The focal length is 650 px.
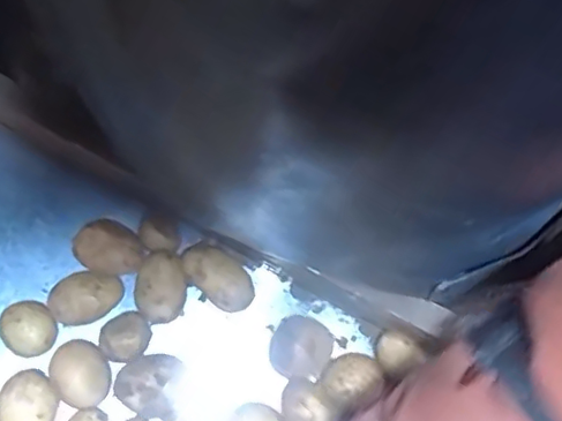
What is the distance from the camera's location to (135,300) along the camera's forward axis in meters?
0.524

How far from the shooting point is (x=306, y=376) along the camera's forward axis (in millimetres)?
510

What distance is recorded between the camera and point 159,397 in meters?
0.505

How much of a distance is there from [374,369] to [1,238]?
319mm

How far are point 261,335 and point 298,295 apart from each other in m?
0.045

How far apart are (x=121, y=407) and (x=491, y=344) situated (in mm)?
266

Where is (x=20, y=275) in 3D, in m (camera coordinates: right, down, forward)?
(-0.217, 0.054, 0.522)

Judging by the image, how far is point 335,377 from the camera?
0.514 metres

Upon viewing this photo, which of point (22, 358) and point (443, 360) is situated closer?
point (443, 360)

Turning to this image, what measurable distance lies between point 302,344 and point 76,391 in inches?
6.92

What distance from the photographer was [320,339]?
0.519m

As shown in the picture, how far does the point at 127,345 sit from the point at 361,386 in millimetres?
181

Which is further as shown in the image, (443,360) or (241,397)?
(241,397)

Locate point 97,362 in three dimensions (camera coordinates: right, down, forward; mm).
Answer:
(-143, 118, 499)

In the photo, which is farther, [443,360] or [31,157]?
[31,157]

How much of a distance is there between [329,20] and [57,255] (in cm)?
41.5

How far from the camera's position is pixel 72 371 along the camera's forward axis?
0.491 m

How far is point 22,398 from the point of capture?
467 millimetres

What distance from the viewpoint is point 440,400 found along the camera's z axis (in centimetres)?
37.9

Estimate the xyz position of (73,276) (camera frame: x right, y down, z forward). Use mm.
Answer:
(-172, 54, 526)

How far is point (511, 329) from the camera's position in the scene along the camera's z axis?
1.287 ft
